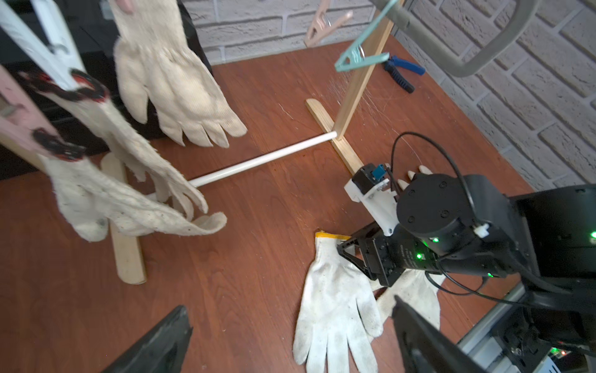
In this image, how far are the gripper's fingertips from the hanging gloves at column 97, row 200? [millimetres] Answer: 210 millimetres.
